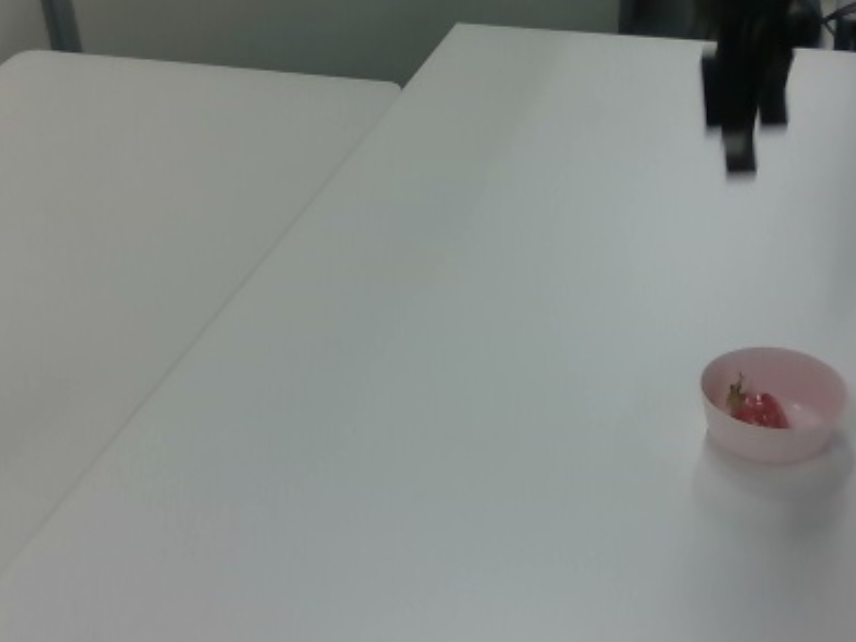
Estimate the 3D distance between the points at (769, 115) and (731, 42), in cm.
12.4
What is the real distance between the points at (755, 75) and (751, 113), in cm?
2.7
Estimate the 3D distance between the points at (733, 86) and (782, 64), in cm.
10.7
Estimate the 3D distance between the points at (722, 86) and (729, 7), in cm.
5.6
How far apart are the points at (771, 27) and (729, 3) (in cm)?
6.0
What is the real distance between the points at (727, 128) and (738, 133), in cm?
1.9
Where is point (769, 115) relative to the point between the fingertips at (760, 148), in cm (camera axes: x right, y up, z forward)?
1.5, 3.1, 2.8
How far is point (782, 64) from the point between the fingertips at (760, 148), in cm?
6.4
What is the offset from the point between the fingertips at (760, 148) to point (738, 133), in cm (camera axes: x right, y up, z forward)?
-3.3, 0.0, -6.1
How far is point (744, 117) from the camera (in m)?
0.943
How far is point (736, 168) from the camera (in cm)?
97.8
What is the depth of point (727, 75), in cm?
93.1
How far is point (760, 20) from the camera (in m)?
0.964
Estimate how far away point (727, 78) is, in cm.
93.3
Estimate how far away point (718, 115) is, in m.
0.955
